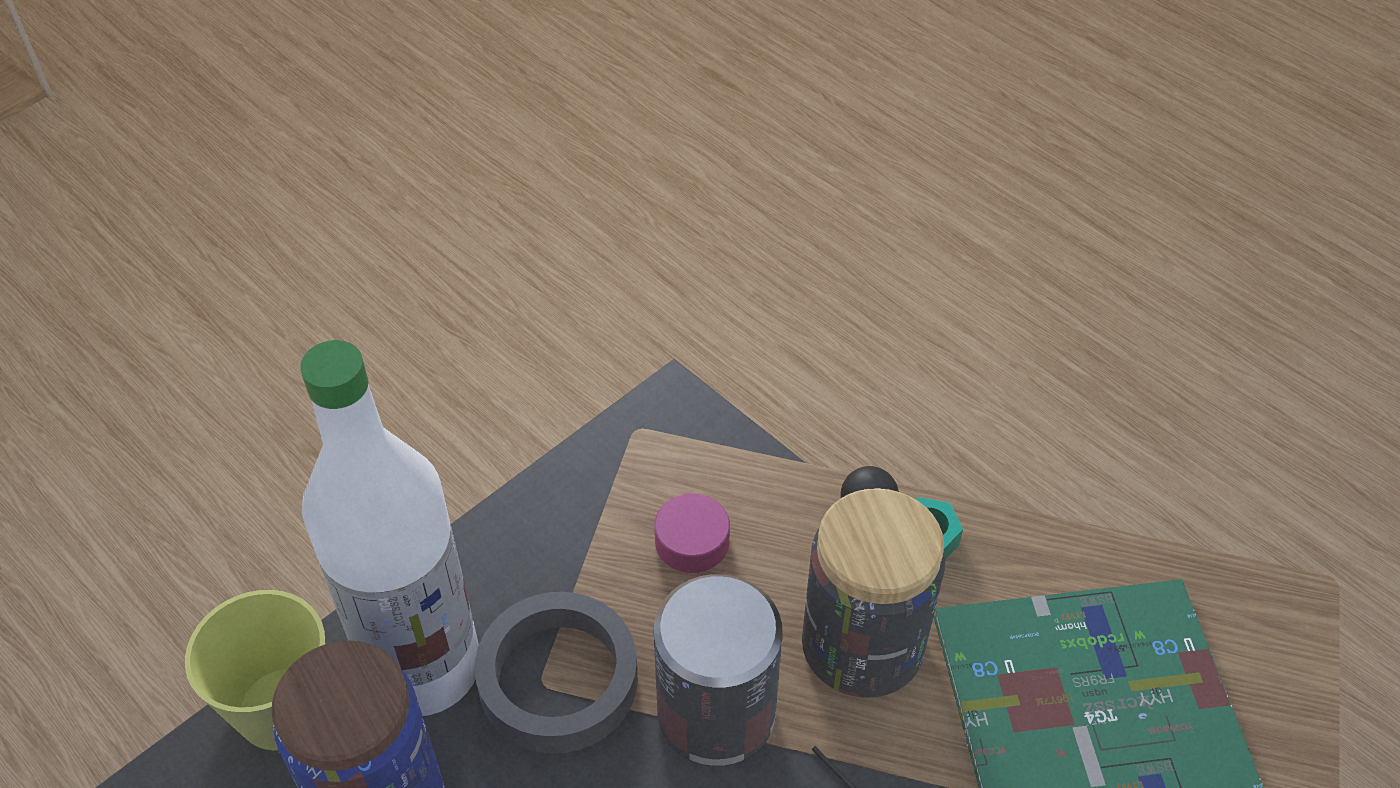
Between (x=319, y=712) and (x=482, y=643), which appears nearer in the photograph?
(x=319, y=712)

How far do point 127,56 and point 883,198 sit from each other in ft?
4.476

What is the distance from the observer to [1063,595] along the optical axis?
978 millimetres

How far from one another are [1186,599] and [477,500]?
4.069 feet

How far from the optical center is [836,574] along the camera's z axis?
85.3cm

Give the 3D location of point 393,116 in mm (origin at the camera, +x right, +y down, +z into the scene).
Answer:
(-524, -474, 2545)

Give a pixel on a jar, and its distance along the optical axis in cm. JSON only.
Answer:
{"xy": [872, 592], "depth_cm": 84.6}

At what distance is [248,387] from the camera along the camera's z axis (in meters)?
2.172

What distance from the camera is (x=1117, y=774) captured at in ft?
2.951

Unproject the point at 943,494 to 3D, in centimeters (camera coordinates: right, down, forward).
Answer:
(17.0, 7.0, 104.1)

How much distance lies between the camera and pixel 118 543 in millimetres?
2003

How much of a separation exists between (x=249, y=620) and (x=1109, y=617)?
1.791ft

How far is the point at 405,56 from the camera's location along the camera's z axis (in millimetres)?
2645

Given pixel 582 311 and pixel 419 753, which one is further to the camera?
pixel 582 311

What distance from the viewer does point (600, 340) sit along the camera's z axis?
2.229m

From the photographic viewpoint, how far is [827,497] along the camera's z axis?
104.0cm

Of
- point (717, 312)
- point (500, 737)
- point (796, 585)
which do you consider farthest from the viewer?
point (717, 312)

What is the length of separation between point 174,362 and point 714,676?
1.594 metres
